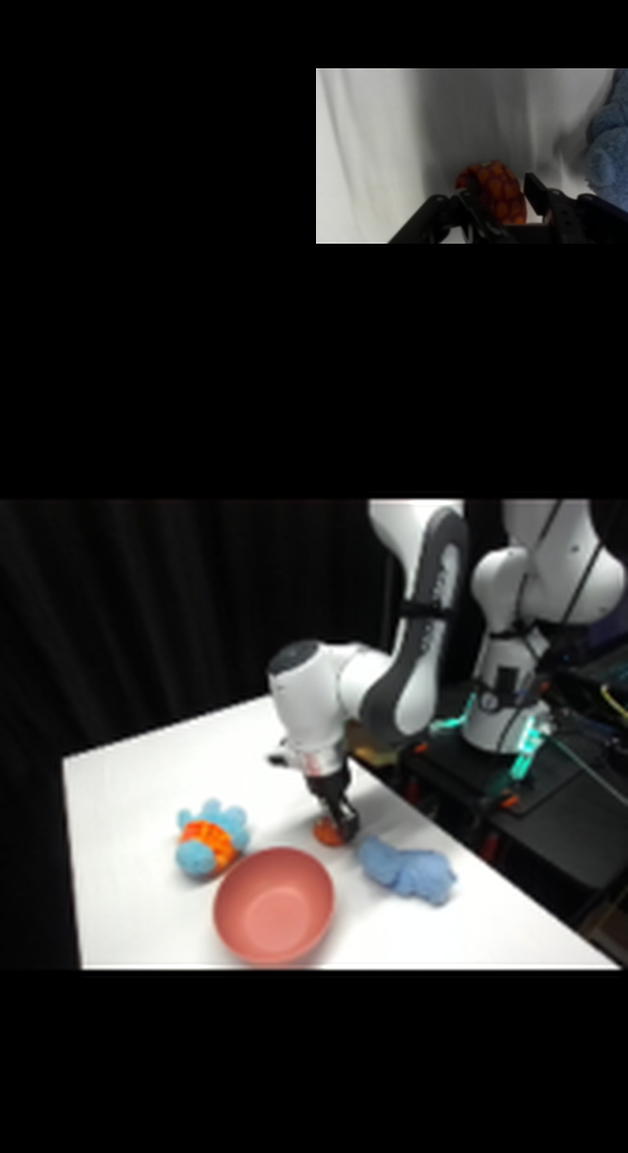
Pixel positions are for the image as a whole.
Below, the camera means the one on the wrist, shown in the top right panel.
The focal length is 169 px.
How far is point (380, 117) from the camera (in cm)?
16.6
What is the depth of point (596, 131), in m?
0.159
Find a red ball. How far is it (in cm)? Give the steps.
Position in the image: (493, 188)
Edge pixels: (468, 166), (525, 211)
Size in the image = √((525 − 468)² + (211 − 166)²) = 73 px
True size ≈ 6.0 cm
Depth = focal length × true size ÷ size in the image = 169 × 6.0 ÷ 73 = 13.9 cm
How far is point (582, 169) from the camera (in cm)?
18.1
